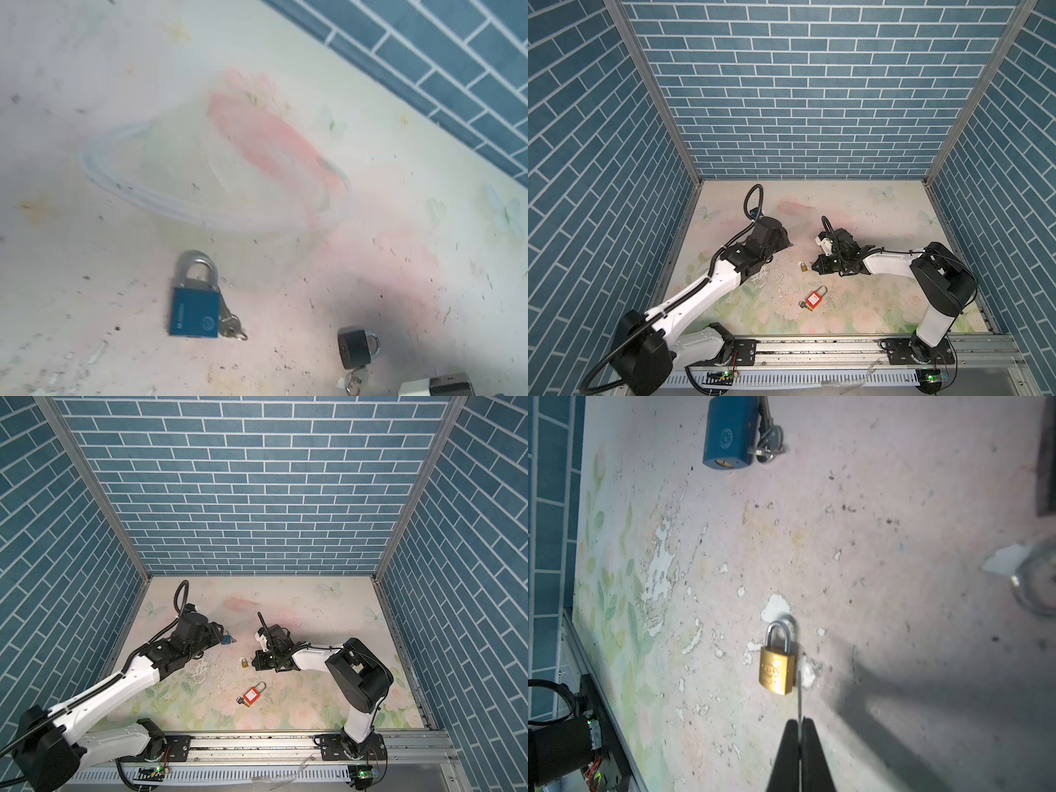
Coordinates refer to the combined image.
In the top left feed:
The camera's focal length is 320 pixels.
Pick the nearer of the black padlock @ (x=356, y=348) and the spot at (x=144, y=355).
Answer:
the spot at (x=144, y=355)
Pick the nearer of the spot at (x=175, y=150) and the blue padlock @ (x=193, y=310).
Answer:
the blue padlock @ (x=193, y=310)
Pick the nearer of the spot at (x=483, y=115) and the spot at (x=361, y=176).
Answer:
the spot at (x=361, y=176)
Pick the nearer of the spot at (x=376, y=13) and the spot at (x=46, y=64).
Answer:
the spot at (x=46, y=64)
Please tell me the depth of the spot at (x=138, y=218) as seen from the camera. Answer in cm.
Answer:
27.5 cm
